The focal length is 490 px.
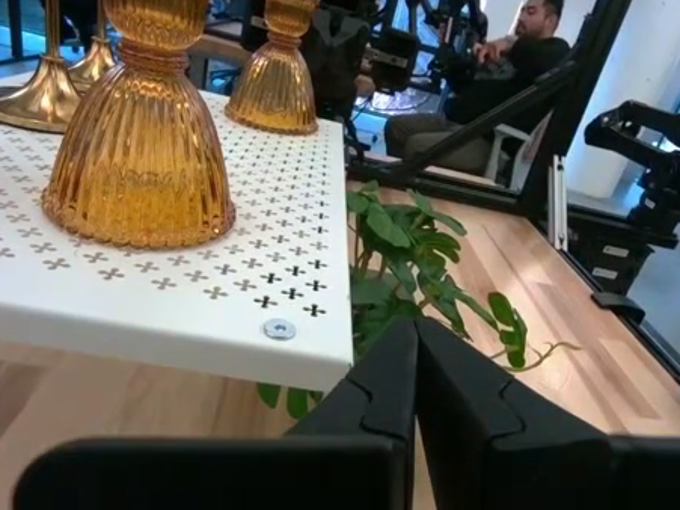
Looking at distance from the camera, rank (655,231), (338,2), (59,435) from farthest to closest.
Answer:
(655,231), (338,2), (59,435)

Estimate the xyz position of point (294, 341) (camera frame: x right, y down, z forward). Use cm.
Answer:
(-1.4, 2.7, 15.3)

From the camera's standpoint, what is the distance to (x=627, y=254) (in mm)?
858

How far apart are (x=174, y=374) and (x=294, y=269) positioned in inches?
7.21

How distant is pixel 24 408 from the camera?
0.28 metres

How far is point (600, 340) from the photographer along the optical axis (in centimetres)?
49.9

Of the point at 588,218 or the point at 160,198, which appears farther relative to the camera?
the point at 588,218

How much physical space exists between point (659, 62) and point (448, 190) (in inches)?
128.62

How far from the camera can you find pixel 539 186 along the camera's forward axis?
2.677ft

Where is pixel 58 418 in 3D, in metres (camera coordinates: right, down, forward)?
(-0.158, 0.092, 0.283)

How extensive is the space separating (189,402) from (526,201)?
69.5 cm

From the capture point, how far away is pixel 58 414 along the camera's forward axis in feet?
0.94

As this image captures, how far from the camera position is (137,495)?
0.120 feet

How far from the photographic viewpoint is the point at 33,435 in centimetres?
27.2

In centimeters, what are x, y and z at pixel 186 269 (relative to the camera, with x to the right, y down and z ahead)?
(-5.4, 0.5, 17.7)

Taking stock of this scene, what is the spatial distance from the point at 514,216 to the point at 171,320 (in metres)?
0.77

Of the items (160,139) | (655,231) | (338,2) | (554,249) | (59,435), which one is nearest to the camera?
(160,139)

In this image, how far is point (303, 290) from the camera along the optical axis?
18.1 centimetres

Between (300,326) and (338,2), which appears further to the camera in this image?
(338,2)

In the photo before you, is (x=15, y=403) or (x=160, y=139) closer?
(x=160, y=139)

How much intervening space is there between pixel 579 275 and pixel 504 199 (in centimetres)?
22.6

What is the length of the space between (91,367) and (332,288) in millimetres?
217

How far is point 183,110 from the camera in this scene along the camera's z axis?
188 millimetres
